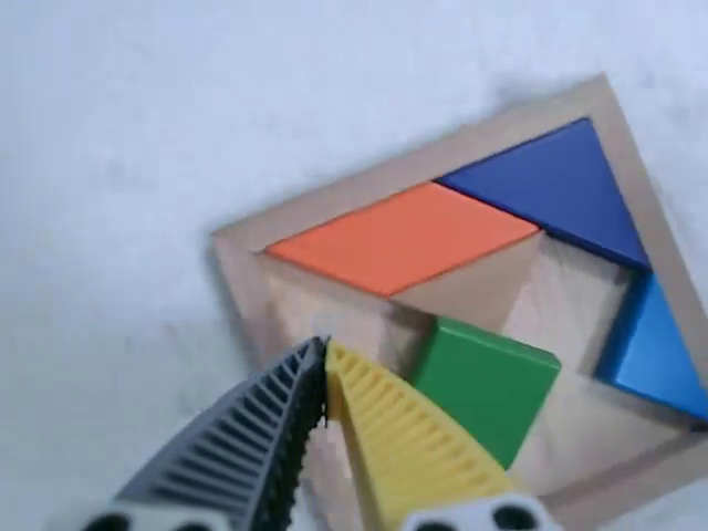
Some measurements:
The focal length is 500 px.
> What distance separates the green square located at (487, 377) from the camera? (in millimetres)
approximately 134 millimetres
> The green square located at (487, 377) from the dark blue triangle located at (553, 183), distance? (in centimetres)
approximately 5.7 centimetres
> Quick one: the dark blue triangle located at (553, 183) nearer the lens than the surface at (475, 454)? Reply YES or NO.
NO
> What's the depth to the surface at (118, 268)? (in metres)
approximately 0.147 metres
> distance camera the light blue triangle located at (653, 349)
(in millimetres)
approximately 140 millimetres
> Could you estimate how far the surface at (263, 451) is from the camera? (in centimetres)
approximately 9.0 centimetres
